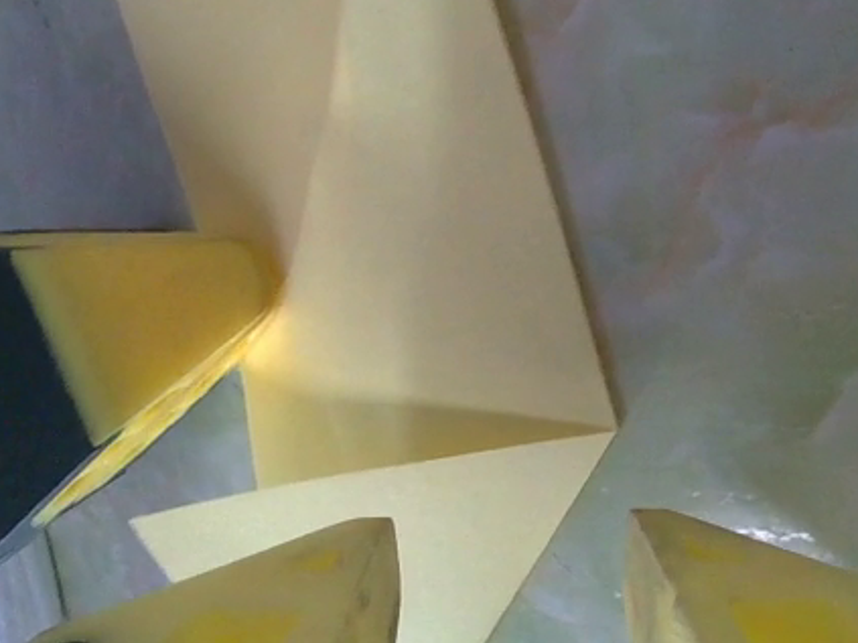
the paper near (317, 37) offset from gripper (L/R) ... left by 1.3 in
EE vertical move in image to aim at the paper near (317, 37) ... up
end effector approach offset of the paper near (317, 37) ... 2.7 in
